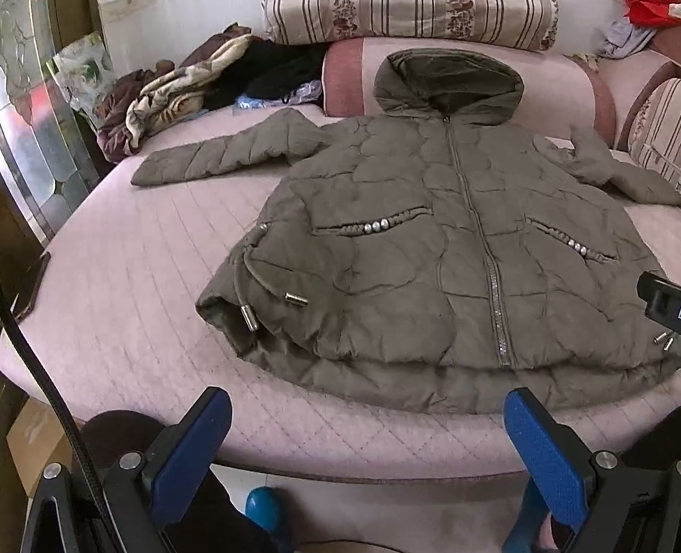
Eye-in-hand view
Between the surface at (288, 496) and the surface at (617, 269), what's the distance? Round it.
My estimate is 67 centimetres.
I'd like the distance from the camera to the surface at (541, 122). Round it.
The depth is 67 centimetres.
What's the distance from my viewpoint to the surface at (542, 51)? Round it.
Roughly 64 centimetres from the viewpoint.
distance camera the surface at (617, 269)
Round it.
Its depth is about 27 centimetres.
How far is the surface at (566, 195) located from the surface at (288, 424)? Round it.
Just about 46 centimetres.
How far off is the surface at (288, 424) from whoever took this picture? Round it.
It's about 26 centimetres away.
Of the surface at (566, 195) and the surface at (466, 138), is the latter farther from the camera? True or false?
true
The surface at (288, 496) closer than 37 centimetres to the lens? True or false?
false
